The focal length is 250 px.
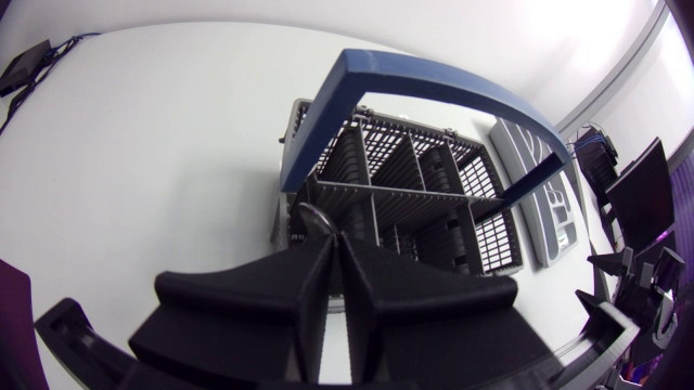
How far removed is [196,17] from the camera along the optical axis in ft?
1.31

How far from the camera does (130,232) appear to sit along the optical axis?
0.613 feet

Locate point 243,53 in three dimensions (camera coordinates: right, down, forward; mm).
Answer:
(-166, -219, 376)

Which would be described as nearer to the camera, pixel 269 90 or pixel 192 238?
pixel 192 238

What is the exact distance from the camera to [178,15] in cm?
37.6

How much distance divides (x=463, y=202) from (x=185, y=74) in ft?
1.36

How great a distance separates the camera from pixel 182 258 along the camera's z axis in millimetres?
198

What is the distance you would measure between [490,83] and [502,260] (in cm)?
19.7

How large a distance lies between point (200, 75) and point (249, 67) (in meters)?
0.08

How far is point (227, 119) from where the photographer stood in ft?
0.97

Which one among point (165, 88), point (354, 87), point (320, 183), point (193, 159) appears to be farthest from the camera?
point (165, 88)

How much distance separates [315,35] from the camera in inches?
18.78

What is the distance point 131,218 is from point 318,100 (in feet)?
0.81

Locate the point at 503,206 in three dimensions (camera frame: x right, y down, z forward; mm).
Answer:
(173, 31, 211)

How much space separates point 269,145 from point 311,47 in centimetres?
27.0

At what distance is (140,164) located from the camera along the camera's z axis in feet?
0.74

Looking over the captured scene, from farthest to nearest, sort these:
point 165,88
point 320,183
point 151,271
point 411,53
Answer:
point 411,53 > point 165,88 > point 151,271 > point 320,183

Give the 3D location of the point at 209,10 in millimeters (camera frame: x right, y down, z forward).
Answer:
(-279, -367, 395)

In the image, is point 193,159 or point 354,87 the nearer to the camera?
point 354,87

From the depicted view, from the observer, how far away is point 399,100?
436mm

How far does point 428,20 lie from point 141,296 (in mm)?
751

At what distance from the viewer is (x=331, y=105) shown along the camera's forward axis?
0.09 meters

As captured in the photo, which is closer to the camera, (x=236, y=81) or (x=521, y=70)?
(x=236, y=81)
